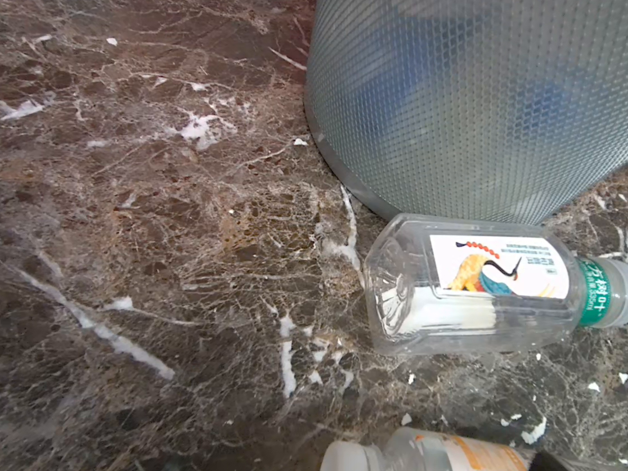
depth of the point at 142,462 16.3 cm.
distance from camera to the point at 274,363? 19.2 cm.
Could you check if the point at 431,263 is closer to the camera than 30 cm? Yes.
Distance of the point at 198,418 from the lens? 17.4 cm.
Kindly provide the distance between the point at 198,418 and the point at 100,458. 3.9 cm.
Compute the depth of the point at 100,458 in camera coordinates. 16.1 cm.
